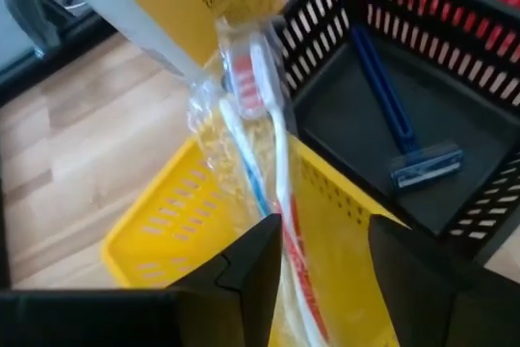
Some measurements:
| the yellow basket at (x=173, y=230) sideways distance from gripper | left by 8.7 centimetres |
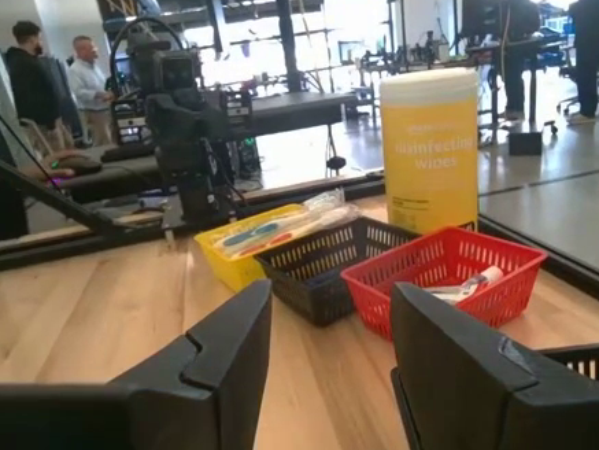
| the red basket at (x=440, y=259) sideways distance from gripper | right by 13.9 centimetres |
